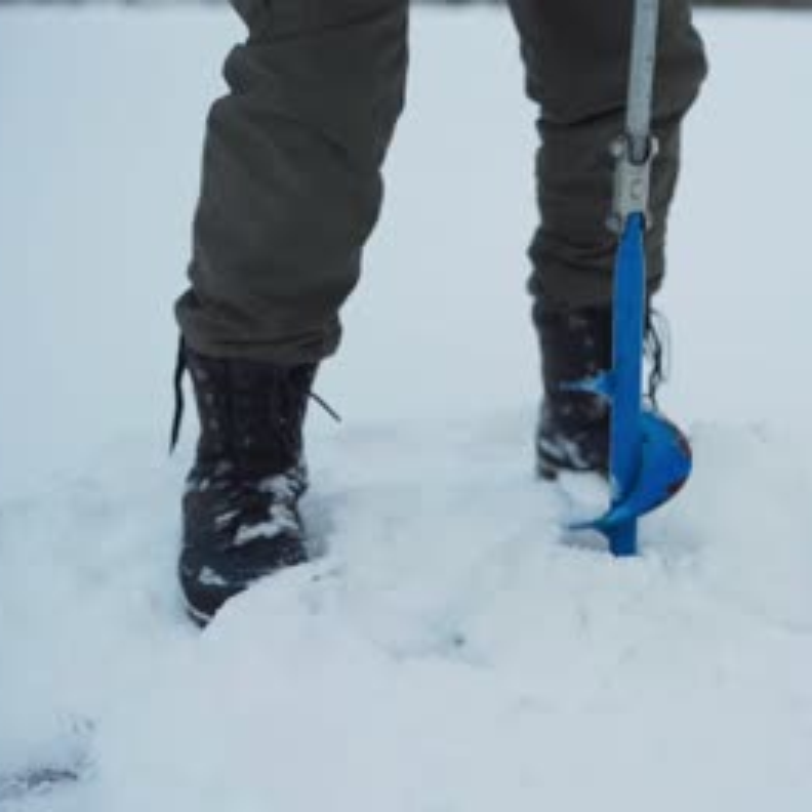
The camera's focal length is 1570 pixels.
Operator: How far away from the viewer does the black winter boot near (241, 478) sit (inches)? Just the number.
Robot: 62.1
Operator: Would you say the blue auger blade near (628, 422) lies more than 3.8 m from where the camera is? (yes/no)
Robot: no
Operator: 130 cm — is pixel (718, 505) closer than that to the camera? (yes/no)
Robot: no
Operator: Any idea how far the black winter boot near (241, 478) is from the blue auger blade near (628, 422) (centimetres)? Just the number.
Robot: 39.3
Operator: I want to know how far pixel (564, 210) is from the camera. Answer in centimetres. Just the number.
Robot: 172.2
